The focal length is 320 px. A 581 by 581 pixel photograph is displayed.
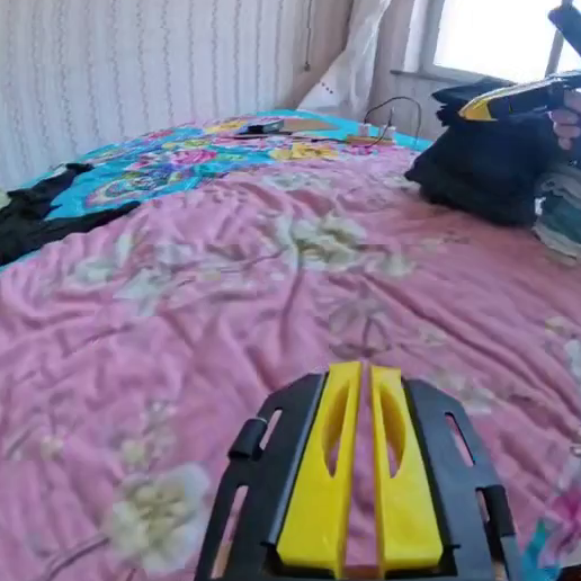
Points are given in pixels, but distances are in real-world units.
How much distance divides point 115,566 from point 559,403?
0.445 m

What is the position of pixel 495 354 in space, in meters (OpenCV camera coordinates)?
(0.230, 0.064, 0.301)

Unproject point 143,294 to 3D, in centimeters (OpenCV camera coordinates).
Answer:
(-20.4, -0.2, 42.8)

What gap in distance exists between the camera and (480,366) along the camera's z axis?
29.1 cm

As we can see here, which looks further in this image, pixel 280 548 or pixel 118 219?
pixel 118 219

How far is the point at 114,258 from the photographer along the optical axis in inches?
20.14

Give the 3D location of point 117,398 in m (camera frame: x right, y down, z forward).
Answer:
(-0.178, 0.096, 0.289)

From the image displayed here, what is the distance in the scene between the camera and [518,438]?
0.716ft

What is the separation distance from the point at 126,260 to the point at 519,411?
23.02 inches

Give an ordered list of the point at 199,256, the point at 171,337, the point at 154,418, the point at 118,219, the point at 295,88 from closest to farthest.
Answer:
the point at 154,418 → the point at 171,337 → the point at 199,256 → the point at 118,219 → the point at 295,88

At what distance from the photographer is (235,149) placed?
1.104 m

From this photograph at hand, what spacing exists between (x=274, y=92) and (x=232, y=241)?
188.2 centimetres

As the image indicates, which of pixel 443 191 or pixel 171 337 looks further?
pixel 443 191

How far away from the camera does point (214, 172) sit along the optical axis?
876 millimetres

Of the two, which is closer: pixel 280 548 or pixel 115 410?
pixel 280 548

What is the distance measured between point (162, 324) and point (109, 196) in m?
0.645

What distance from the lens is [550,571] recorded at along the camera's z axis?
0.143 meters

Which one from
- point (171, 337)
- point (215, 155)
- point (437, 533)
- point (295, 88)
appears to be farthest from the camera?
point (295, 88)

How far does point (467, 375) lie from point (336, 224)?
0.364 metres

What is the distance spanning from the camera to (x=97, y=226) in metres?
0.651

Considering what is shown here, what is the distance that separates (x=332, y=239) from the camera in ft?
1.729

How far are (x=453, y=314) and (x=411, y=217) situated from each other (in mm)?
296

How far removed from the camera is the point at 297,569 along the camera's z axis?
0.163 feet
